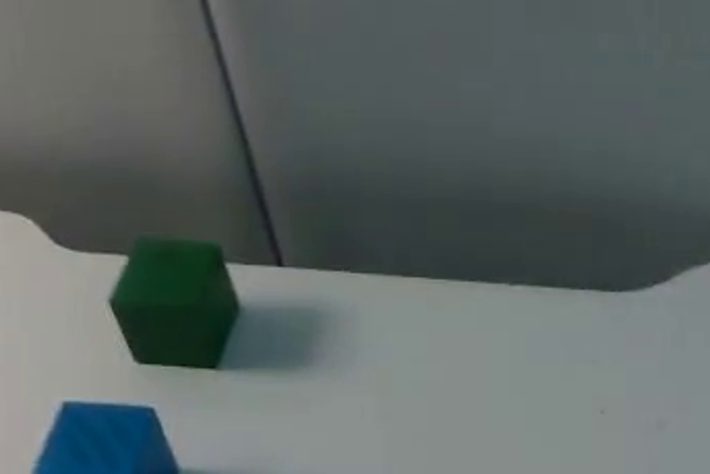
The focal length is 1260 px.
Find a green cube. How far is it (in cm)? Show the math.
Location: (172, 301)
Opposite edges: (112, 297), (236, 308)
Size in pixels = √((236 - 112)² + (308 - 297)²) = 124 px
Actual size ≈ 7.1 cm
Distance from the camera = focal length × actual size / size in pixels = 1260 × 7.1 / 124 = 72.1 cm
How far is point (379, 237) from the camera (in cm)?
79.5
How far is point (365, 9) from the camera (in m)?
0.672
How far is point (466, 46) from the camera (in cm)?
67.2
